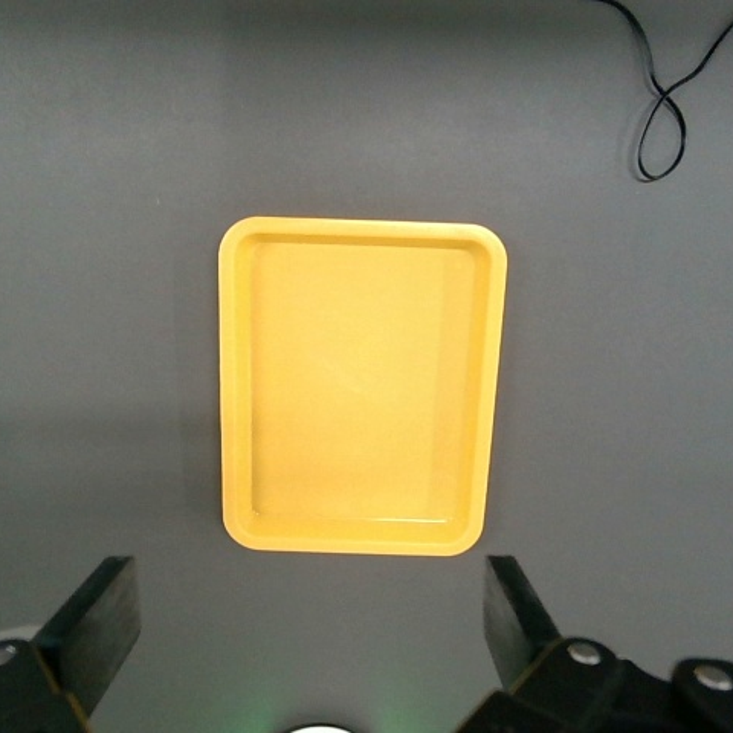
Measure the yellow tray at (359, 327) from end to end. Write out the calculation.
Real span ≈ 33.3 cm
Endpoints: (353, 552), (364, 221)
Span in pixels = √((364 − 353)² + (552 − 221)²) = 331 px
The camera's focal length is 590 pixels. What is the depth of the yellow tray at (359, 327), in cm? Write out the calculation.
Depth = focal length × real span / span in pixels = 590 × 33.3 / 331 = 59.4 cm
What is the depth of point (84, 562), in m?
0.648
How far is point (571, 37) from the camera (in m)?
0.523
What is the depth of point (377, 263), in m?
0.568
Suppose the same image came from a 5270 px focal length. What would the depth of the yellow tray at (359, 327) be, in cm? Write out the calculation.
Depth = focal length × real span / span in pixels = 5270 × 33.3 / 331 = 530.2 cm
